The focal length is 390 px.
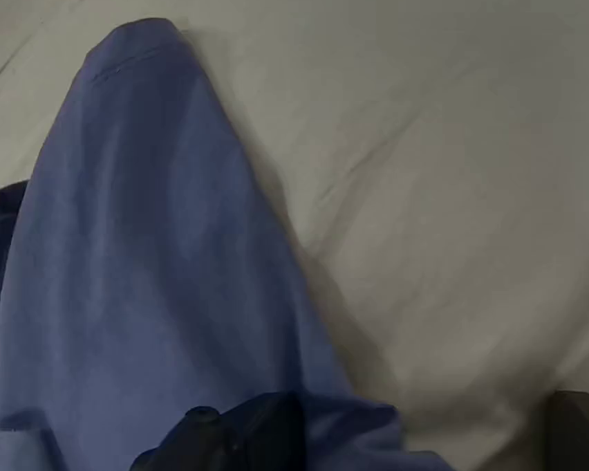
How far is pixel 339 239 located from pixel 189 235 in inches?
1.84

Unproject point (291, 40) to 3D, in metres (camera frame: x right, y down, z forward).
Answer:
(-0.004, -0.063, 0.120)

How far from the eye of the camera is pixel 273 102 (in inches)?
4.53

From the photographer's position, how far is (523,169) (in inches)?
3.56

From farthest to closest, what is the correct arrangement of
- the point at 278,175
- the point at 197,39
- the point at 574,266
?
the point at 197,39
the point at 278,175
the point at 574,266

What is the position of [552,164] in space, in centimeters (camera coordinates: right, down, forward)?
(6.9, -2.0, 8.9)

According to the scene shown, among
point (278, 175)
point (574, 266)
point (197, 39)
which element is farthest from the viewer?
point (197, 39)

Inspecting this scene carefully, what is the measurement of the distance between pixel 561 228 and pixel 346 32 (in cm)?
8.9

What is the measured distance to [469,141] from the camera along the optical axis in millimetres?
96

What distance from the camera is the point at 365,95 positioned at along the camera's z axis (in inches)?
4.24

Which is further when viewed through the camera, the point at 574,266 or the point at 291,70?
the point at 291,70

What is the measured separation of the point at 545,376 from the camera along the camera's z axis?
0.260 feet

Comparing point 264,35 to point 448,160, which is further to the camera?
point 264,35

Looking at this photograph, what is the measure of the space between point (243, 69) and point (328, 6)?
0.118 feet

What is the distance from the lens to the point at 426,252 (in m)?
0.09

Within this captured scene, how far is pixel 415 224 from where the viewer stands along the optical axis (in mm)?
95

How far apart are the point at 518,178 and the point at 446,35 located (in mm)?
52

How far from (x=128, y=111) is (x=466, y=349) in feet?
0.43

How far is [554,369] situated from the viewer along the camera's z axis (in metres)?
0.08

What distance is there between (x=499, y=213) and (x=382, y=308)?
39mm

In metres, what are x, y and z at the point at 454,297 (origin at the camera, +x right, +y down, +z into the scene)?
(0.038, 0.015, 0.089)

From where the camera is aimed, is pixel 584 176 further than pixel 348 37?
No

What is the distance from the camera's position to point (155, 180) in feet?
0.41
